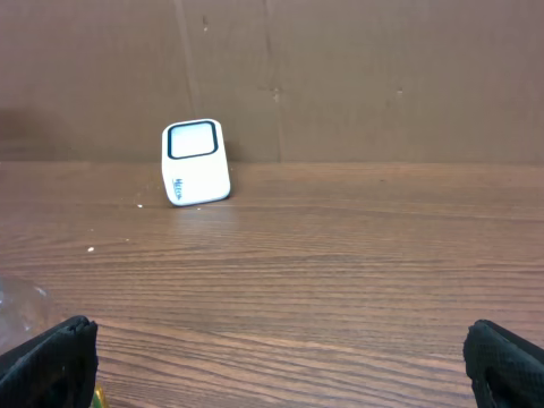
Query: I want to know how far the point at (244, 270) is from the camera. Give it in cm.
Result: 39.2 cm, roughly.
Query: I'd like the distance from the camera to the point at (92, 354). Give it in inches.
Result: I'd estimate 3.8 in.
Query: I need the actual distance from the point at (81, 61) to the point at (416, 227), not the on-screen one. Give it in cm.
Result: Estimated: 62.0 cm.
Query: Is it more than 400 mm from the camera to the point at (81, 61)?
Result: Yes.
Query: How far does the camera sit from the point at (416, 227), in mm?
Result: Roughly 427 mm.
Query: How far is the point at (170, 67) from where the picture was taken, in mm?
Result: Around 616 mm.
